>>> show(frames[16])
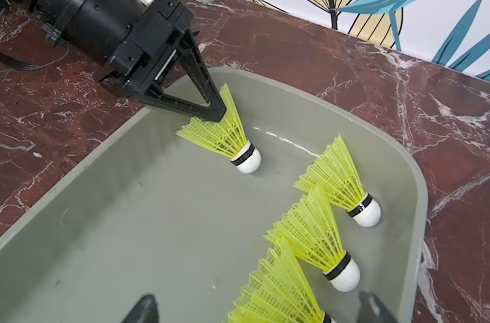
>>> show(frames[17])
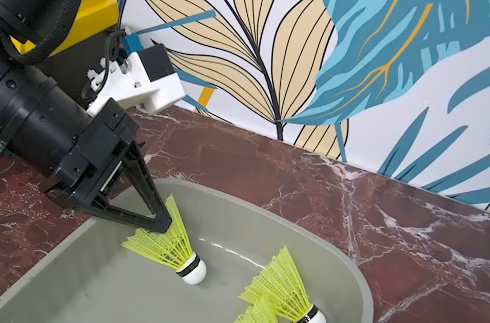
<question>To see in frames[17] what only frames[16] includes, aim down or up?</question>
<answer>Down.</answer>
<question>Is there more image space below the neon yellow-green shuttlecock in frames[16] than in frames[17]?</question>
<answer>Yes.</answer>
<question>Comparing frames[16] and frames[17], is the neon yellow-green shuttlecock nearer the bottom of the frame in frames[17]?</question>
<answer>Yes.</answer>
